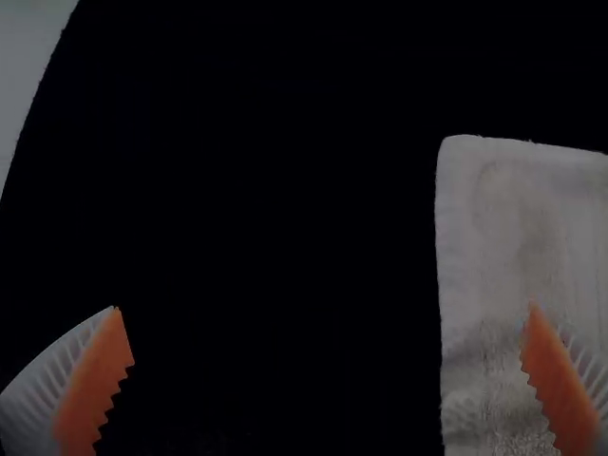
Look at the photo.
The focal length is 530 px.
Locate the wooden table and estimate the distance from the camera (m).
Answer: can't see any wooden table
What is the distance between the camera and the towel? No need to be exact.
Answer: about 0.24m
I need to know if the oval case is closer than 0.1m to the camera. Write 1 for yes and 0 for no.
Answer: not in frame
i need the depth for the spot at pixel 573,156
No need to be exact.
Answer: about 0.26m
